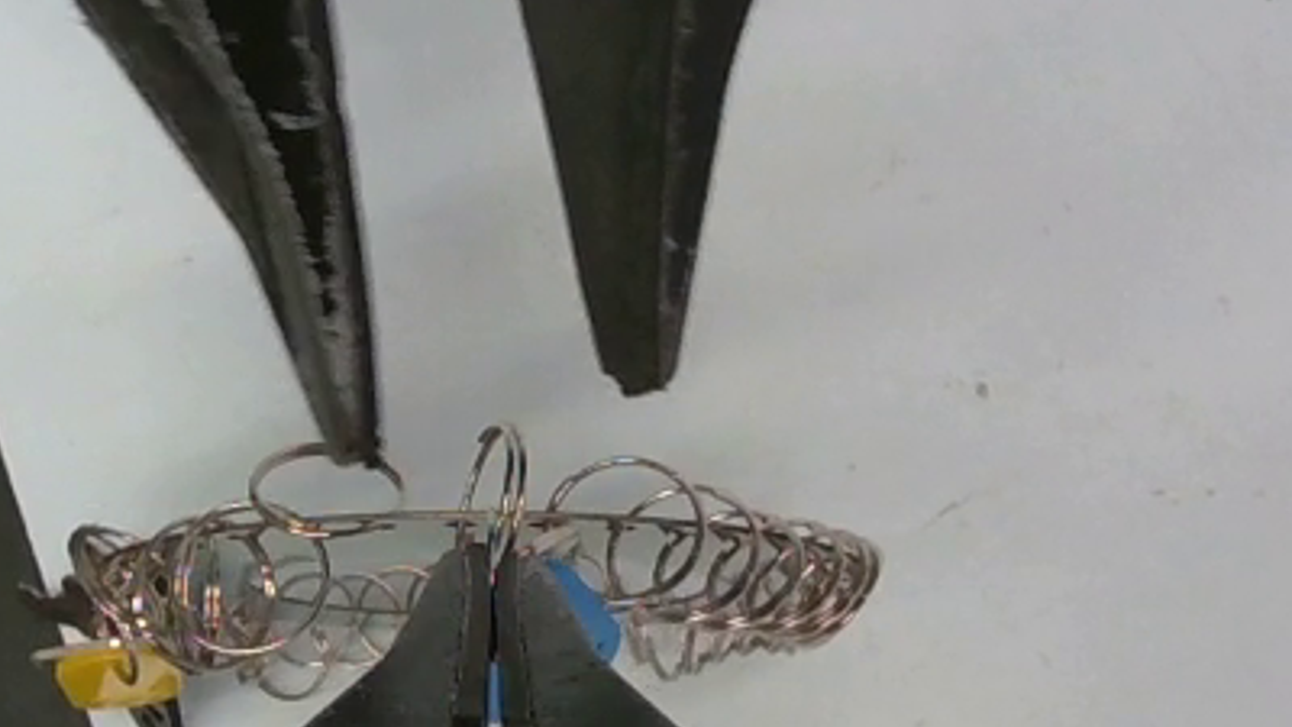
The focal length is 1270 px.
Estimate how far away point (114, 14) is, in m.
0.143
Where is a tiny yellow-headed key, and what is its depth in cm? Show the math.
Position in the image: (98, 680)
Endpoints: (56, 678), (182, 678)
Span in the image = 182 − 56 = 126 px
Physical span ≈ 2.9 cm
Distance = focal length × physical span / span in the image = 1270 × 2.9 / 126 = 29.2 cm
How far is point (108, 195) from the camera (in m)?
0.326
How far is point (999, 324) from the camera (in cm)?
35.5
